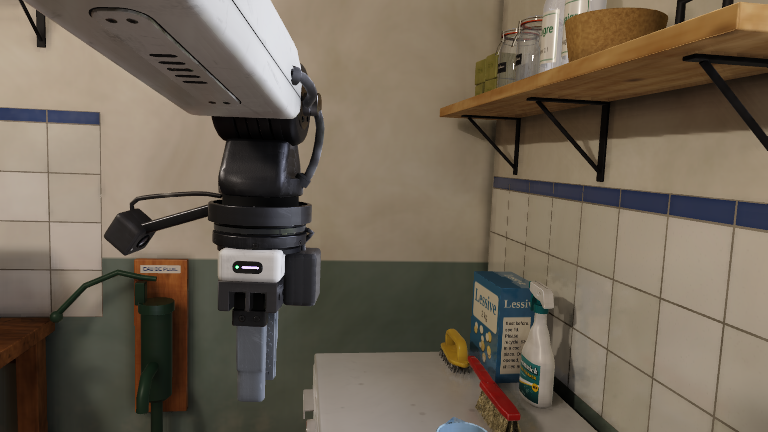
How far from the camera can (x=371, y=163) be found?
1785 mm

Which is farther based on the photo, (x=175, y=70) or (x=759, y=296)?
(x=759, y=296)

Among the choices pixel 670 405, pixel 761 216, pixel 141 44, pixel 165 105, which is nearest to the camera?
pixel 141 44

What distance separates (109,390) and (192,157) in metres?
0.798

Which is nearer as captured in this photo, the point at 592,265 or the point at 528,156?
the point at 592,265

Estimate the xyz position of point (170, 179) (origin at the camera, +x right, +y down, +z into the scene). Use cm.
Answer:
(-67.1, -11.5, 169.7)

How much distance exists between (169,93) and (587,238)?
1.112 metres

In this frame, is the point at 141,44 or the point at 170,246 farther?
the point at 170,246

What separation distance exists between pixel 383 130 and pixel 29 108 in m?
1.072

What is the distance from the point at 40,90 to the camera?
1.615 meters

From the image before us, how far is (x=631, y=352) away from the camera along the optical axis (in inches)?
41.57

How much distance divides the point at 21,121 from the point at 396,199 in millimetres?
1165

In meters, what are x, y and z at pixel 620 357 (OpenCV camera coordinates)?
(0.479, 0.286, 1.093)

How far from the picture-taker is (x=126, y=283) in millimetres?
1711

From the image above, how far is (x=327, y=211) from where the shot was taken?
178.1cm

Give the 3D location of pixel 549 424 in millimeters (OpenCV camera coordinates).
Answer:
(348, 438, 1135)

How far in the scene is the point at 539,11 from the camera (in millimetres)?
1516

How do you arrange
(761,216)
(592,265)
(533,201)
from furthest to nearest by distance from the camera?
(533,201), (592,265), (761,216)

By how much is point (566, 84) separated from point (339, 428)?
2.573ft

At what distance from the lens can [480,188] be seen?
1.850m

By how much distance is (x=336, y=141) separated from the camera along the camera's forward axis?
1.760m

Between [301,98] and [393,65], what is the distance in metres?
1.473

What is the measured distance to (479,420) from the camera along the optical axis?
1140mm
